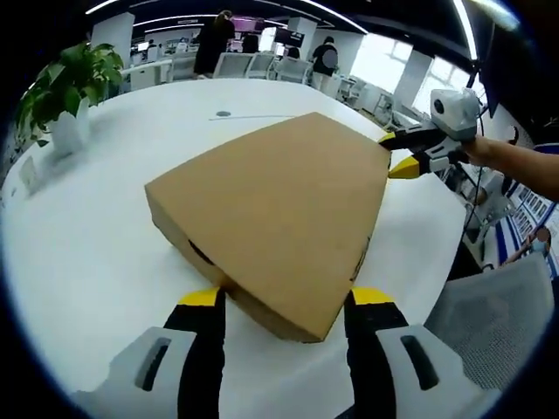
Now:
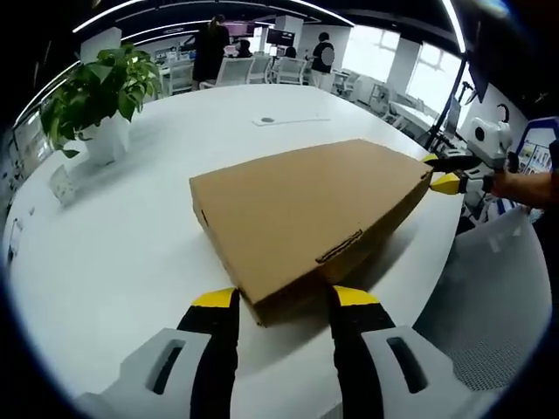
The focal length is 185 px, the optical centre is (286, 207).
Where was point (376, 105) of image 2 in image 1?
[381, 115]
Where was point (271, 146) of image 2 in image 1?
[206, 144]
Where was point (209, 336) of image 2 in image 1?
on the gripper
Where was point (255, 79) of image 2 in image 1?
[255, 76]
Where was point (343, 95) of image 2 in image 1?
[348, 102]
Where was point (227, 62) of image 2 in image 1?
[225, 56]
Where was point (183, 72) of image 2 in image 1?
[187, 63]
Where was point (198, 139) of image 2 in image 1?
[140, 134]
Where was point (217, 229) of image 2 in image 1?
moved
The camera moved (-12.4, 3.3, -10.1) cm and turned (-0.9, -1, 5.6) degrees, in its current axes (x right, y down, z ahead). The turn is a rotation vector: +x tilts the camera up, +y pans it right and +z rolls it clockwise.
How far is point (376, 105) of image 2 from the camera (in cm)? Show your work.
Match in image 1: (381, 115)
Lens distortion: too large to triangulate
Estimated depth ≈ 402.6 cm
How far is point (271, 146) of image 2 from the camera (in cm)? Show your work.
Match in image 1: (206, 144)
Lens distortion: too large to triangulate
Estimated depth ≈ 41.7 cm
